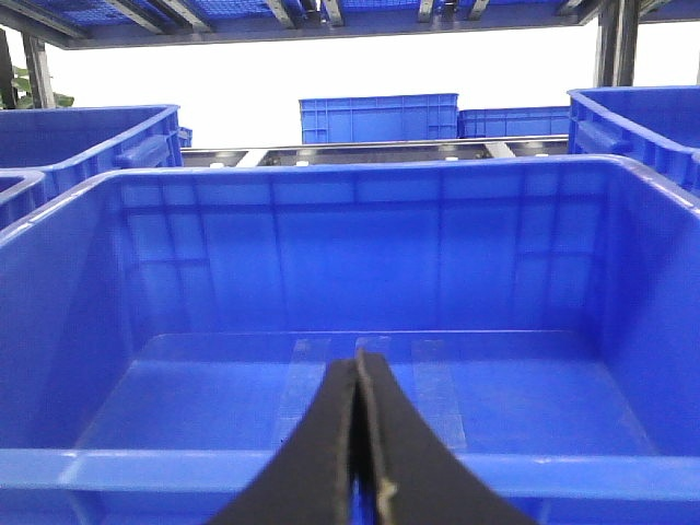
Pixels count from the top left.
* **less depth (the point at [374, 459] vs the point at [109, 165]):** The point at [374, 459]
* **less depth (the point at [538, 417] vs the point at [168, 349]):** The point at [538, 417]
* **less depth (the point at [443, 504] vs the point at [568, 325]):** The point at [443, 504]
